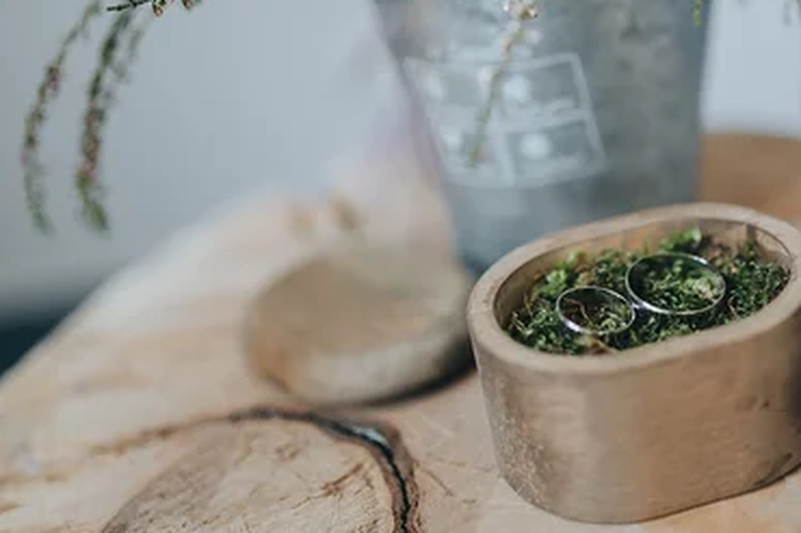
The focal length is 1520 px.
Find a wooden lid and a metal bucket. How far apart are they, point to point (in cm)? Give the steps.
Wooden lid: at (360, 326), depth ≈ 40.1 cm
Metal bucket: at (555, 87), depth ≈ 37.2 cm
Gap across the image ≈ 8.1 cm
Depth gap = 40.1 − 37.2 = 2.9 cm
Total distance = √(gap across the image² + depth gap²) = √(8.1² + 2.9²) = 8.6 cm
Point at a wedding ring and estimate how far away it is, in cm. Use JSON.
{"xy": [683, 274], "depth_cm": 33.7}
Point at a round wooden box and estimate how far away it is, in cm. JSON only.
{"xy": [659, 386], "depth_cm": 29.7}
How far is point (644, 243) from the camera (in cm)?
34.8
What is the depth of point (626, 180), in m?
0.392
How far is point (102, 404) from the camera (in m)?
0.395
